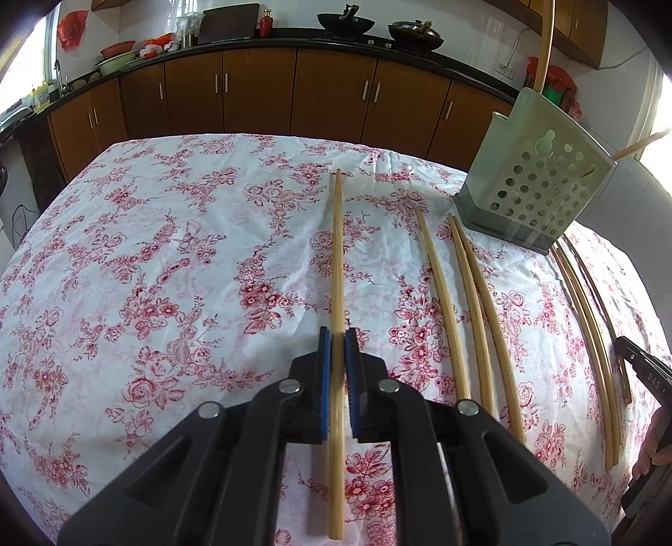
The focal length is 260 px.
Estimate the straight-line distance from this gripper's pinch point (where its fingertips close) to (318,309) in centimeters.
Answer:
2.1

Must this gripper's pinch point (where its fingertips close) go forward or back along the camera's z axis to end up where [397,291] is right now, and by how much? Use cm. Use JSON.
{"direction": "forward", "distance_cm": 2.8}

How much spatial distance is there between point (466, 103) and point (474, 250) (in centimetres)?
130.2

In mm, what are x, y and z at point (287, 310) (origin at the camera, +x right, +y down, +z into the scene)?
(-26, 20, 139)

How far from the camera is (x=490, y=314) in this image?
0.154m

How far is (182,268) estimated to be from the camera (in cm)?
14.4

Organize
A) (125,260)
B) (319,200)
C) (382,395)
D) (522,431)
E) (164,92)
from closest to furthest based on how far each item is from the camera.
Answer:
1. (382,395)
2. (522,431)
3. (125,260)
4. (319,200)
5. (164,92)

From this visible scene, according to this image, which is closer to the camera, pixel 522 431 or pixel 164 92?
pixel 522 431

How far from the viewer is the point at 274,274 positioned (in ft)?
0.501

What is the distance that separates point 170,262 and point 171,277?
0.014 meters

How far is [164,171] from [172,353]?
0.204 m

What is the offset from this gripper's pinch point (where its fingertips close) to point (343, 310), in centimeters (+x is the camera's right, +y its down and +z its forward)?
(0.5, -1.5, 1.1)

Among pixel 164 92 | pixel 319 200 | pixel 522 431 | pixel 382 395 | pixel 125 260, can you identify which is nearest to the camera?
pixel 382 395

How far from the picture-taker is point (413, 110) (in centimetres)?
107.9

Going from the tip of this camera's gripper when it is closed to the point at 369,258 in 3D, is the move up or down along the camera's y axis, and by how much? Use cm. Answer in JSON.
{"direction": "up", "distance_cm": 4.5}

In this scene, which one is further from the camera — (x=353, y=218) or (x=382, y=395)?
(x=353, y=218)

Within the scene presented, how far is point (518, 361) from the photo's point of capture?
0.135 metres

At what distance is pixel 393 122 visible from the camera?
3.754ft

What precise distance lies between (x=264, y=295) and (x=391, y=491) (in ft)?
0.405

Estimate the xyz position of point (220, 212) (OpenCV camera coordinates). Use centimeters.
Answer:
(-8.7, -4.7, 18.1)

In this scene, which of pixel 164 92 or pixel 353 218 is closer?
pixel 353 218

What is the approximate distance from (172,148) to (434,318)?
0.335m

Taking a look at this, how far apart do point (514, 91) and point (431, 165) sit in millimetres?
1973

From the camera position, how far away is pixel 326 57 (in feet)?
2.923

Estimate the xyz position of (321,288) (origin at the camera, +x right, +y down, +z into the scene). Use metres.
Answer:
(-0.008, 0.008, 0.152)

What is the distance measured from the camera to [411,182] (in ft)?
0.817

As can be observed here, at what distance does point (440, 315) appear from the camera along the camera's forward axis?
15.1cm
